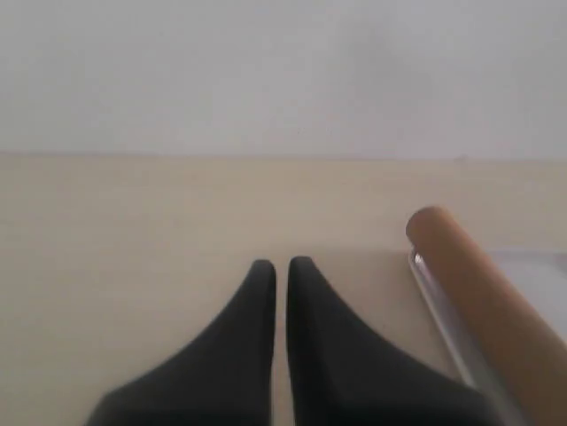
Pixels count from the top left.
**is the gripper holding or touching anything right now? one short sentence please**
no, the gripper doesn't seem to be holding or touching anything.

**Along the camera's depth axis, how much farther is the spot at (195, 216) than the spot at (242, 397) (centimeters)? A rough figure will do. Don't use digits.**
forty-eight centimetres

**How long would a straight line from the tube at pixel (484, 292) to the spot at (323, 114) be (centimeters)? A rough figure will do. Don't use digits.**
forty centimetres

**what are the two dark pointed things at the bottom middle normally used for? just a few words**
grasping and picking things up

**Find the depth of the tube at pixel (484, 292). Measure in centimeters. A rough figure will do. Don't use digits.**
thirty-four centimetres

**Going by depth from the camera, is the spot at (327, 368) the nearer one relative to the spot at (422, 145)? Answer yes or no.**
yes

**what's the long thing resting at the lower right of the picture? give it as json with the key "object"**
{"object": "brown cylinder with a rounded end"}

